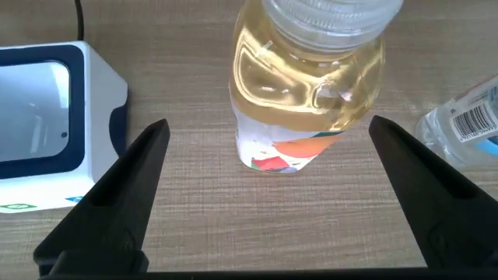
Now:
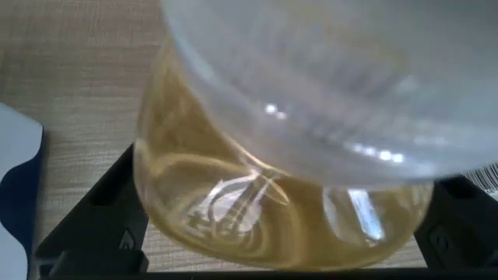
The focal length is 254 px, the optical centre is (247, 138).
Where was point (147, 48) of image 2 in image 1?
[199, 25]
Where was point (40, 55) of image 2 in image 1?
[121, 32]
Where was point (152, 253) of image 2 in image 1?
[204, 178]
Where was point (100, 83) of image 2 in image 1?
[165, 53]
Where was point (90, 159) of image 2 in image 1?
[160, 109]
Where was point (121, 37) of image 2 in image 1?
[179, 17]
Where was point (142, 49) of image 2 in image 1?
[195, 26]
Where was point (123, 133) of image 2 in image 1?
[182, 91]
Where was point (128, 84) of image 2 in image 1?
[185, 54]
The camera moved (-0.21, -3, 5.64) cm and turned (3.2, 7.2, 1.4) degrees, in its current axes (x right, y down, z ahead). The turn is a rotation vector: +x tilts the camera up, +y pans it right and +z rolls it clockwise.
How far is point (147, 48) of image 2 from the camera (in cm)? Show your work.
Match in image 1: (199, 25)
Lens distortion: small
With the camera's turn undone = (199, 25) rotated by (-3.2, -7.2, -1.4) degrees = (164, 40)
Disparity in x = 164 - 147 = 17 px
Pixels from centre = 164 - 247 = -83 px
Depth = (focal length × move right - pixels from centre × move ahead) / disparity = (254 × (-0.21) - (-83) × 5.64) / 17 = (-53.34 - (-468.12)) / 17 = 414.78 / 17 = 24.4 cm
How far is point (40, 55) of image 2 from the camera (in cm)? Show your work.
Match in image 1: (121, 32)
Lens distortion: small
With the camera's turn undone = (121, 32) rotated by (-3.2, -7.2, -1.4) degrees = (79, 45)
Disparity in x = 79 - 40 = 39 px
Pixels from centre = 79 - 247 = -168 px
Depth = (focal length × move right - pixels from centre × move ahead) / disparity = (254 × (-0.21) - (-168) × 5.64) / 39 = (-53.34 - (-947.52)) / 39 = 894.18 / 39 = 22.9 cm
